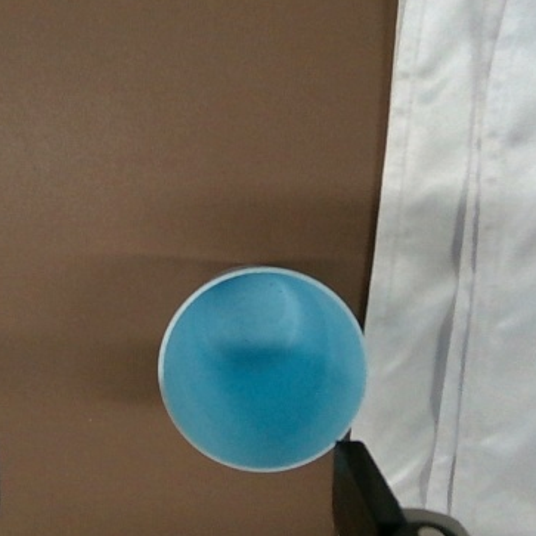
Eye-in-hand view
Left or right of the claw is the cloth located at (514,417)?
Right.
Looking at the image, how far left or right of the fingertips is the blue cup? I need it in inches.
Right 1.6 inches.
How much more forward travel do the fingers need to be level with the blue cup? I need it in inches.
4.9 inches.
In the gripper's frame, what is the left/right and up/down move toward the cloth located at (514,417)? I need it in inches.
Right 6.6 inches; down 1.3 inches.
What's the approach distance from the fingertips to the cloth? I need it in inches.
4.8 inches.
